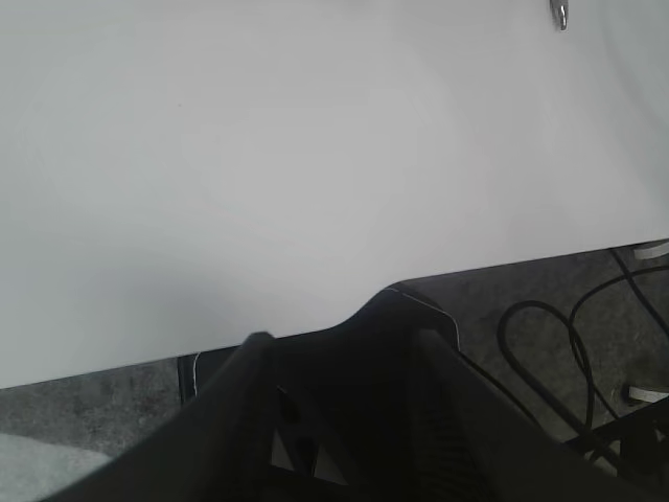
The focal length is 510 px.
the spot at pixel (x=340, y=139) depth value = 36.0 cm
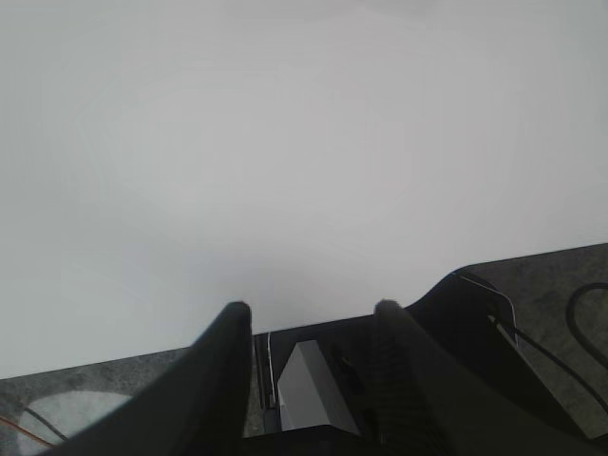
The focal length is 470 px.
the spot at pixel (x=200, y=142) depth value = 33.4 cm
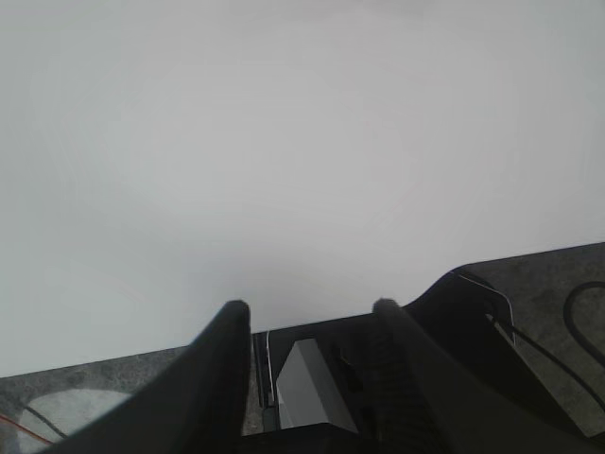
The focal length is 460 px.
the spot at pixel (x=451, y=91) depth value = 35.7 cm
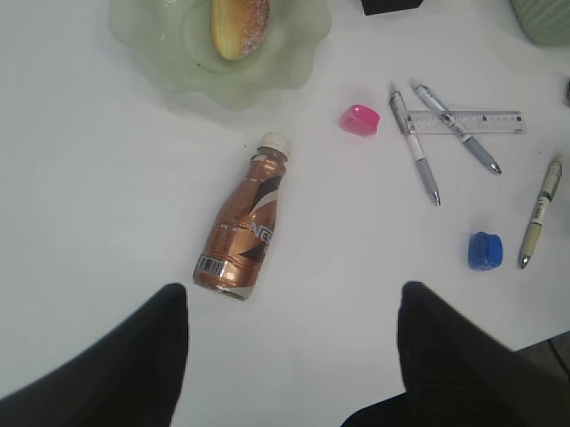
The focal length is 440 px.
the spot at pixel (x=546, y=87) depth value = 54.8 cm
